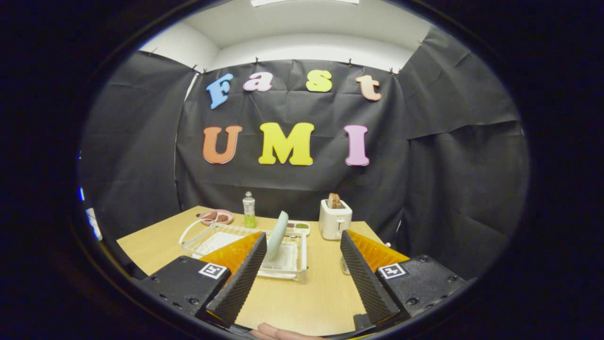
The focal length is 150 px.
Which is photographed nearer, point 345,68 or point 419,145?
point 419,145

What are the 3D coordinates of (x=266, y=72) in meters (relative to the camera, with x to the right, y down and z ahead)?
(-0.314, -0.912, 0.912)

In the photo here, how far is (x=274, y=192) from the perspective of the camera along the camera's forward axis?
95.6cm

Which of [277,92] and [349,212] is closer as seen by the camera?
[349,212]

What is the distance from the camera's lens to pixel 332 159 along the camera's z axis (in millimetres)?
963

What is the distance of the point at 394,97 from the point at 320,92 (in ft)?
2.028

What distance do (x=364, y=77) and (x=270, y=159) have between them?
107.1 centimetres

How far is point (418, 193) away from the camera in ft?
2.594

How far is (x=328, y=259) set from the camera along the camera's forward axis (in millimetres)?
464

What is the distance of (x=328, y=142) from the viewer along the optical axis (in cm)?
96.9

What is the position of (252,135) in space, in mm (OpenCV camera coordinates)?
(-356, -290, 934)

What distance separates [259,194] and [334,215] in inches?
21.50

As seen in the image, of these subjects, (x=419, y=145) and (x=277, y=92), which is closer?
(x=419, y=145)

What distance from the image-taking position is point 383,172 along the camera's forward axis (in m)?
0.965

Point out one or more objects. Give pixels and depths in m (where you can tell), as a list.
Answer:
- clear bottle (248,209)
- pale plate (278,234)
- small flat tray (298,227): 0.739 m
- wooden table (151,241)
- white toaster (334,219): 0.616 m
- dish rack (207,238): 0.472 m

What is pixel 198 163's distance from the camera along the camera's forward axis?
0.881 m

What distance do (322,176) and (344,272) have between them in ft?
2.232

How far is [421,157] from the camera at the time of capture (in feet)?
2.575
